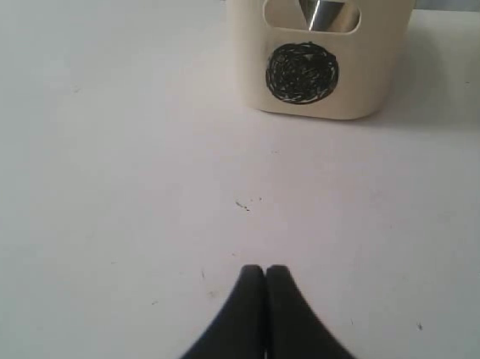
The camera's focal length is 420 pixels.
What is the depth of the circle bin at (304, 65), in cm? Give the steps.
Physical size ≈ 14.8 cm
Opposite edges: (236, 59), (396, 59)
Size in the image = 396 - 236 = 160 px
Distance from the camera = focal length · physical size / size in the image = 420 · 14.8 / 160 = 38.9 cm
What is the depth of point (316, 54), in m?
0.364
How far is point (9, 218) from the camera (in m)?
0.319
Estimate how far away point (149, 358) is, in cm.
23.9
